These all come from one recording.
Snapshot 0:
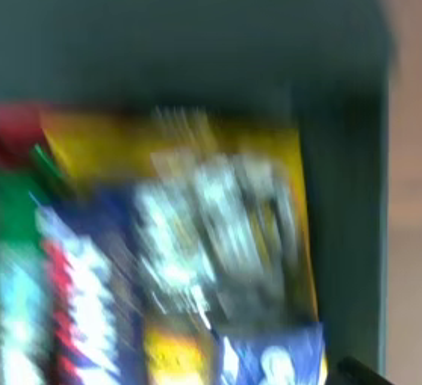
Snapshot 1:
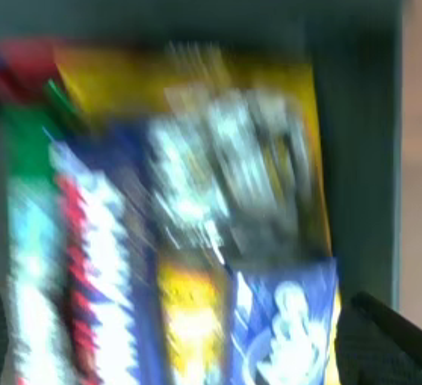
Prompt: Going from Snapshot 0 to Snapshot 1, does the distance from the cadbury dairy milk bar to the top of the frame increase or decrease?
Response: decrease

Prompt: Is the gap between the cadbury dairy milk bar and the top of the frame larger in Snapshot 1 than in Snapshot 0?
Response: no

